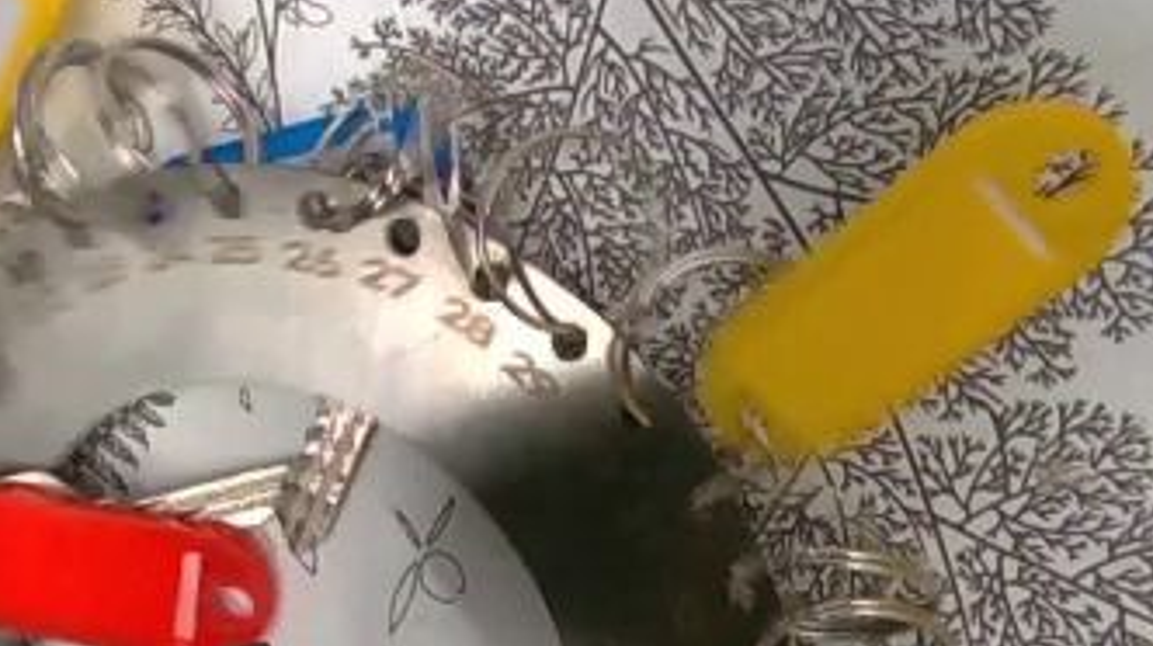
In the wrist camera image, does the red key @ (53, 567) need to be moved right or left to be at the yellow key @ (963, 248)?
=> Right.
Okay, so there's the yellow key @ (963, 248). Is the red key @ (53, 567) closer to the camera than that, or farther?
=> Farther.
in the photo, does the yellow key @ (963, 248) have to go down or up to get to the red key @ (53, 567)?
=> Down.
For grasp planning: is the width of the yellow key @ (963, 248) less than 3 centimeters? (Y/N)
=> Y.
